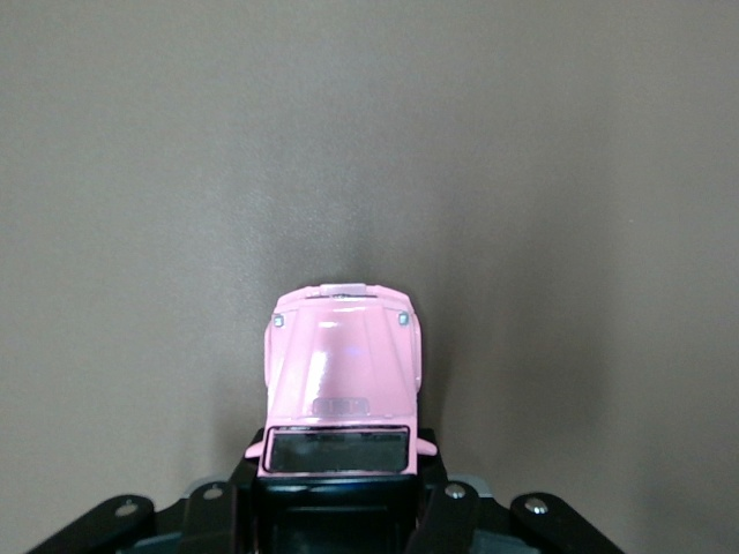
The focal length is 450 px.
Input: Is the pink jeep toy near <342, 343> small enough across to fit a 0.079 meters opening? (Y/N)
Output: Y
